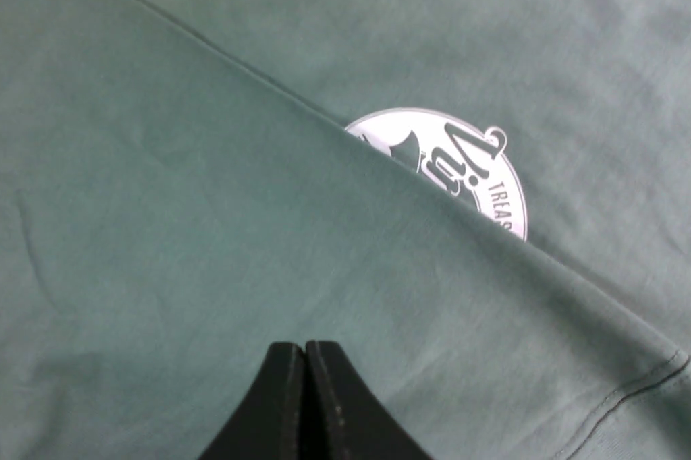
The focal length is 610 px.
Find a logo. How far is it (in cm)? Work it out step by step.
Pixel: (438, 145)
Endpoints: (436, 183), (471, 125)
Size in the image = sqrt((471 - 436)^2 + (183 - 125)^2) = 68 px
Real size: about 2.6 cm
Distance = focal length * real size / size in the image = 610 * 2.6 / 68 = 23.3 cm
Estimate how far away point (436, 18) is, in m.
0.229
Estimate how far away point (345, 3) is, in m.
0.230
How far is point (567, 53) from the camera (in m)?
0.228
